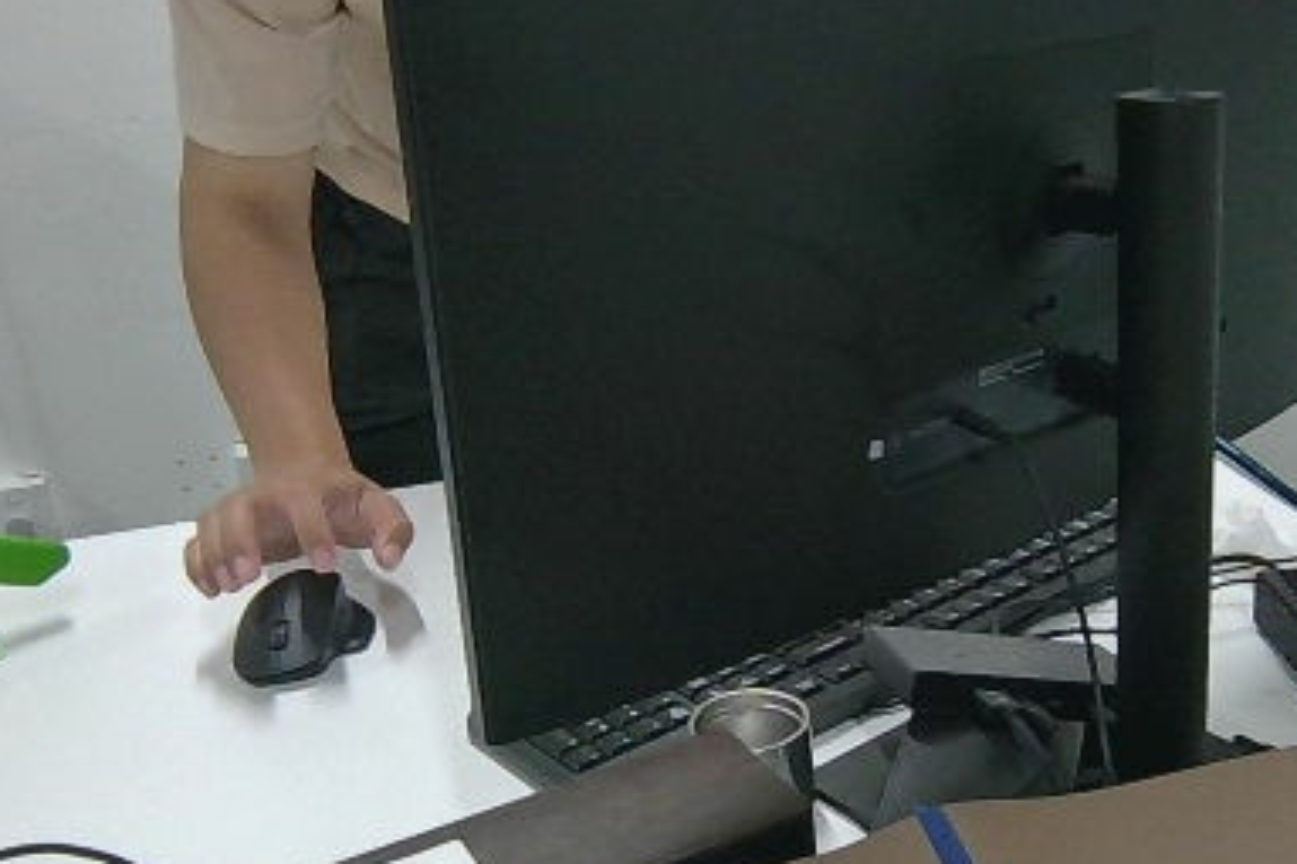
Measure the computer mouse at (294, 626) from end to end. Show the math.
True size ≈ 7.6 cm
Opposite edges: (235, 663), (347, 594)
Size in pixels = √((347 - 235)² + (663 - 594)²) = 132 px
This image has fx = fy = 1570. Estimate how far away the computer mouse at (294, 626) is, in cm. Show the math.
Distance = focal length × true size / size in pixels = 1570 × 7.6 / 132 = 90.4 cm
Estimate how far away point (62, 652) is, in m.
0.947
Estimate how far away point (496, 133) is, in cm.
47.6
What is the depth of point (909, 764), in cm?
70.7
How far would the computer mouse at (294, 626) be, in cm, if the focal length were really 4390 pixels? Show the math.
Distance = focal length × true size / size in pixels = 4390 × 7.6 / 132 = 252.8 cm
